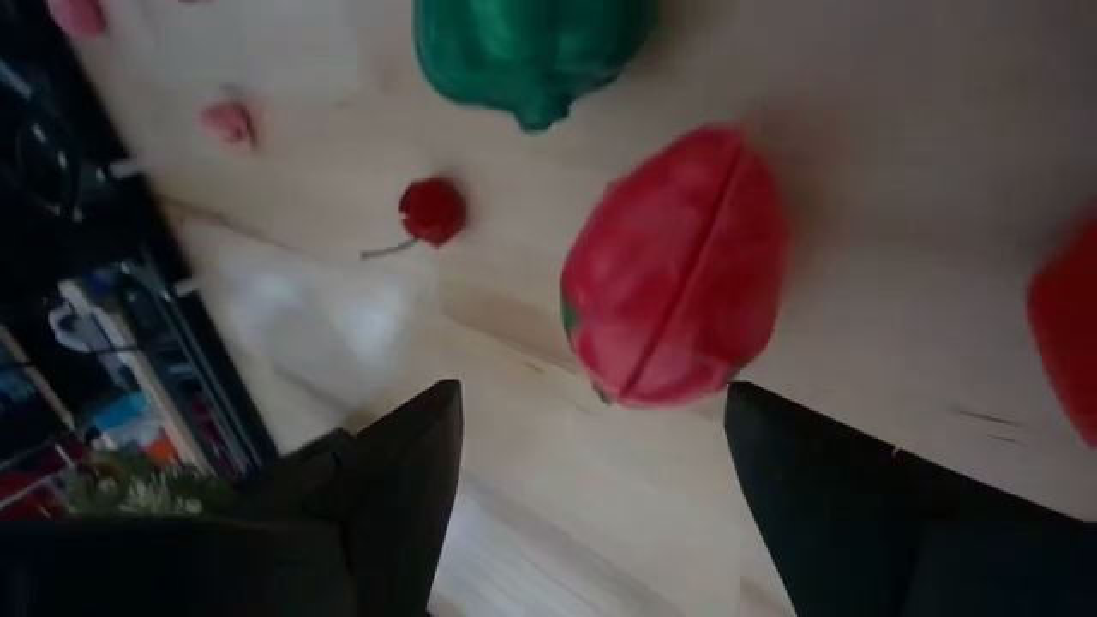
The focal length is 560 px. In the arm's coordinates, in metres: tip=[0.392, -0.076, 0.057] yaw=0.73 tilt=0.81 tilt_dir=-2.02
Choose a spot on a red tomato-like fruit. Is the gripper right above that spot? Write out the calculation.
Red tomato-like fruit: pixel (676, 266)
Spot straight below the gripper: (623, 393)
Error right in the picture ≈ 0.002 m
Error up in the picture ≈ 0.026 m
Picture right, in the arm's axes = (cos(yaw), sin(yaw)) = (cos(0.73), sin(0.73)) = (0.745, 0.667)
Picture up, in the arm's axes = (-sin(yaw), cos(yaw)) = (-0.667, 0.745)
Move = error right · picture right + error up · picture up = 0.002 · (0.745, 0.667) + 0.026 · (-0.667, 0.745) = (-0.016, 0.021) m
Goal = tip + move = (0.392, -0.076) + (-0.016, 0.021) = (0.376, -0.055) m
Length of the move = √((-0.016)² + 0.021²) = 0.026 m
Lined up (within 0.02 m)? 0.026 ≥ 0.02, so no
